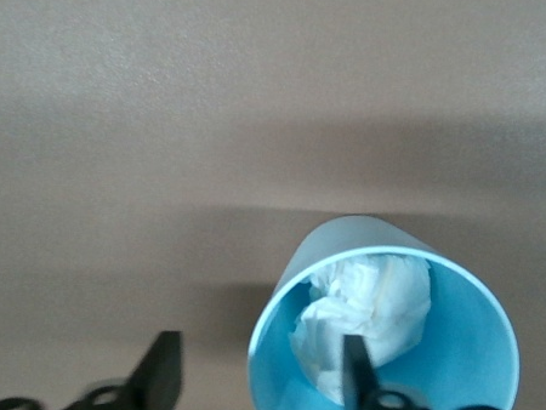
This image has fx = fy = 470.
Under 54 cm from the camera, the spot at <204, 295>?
yes

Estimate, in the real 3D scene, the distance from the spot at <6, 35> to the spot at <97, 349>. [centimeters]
14.7 cm

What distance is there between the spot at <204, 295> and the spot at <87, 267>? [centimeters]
5.5 cm

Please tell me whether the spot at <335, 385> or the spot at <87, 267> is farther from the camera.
the spot at <87, 267>

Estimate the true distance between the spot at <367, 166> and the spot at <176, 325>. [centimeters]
11.5 cm

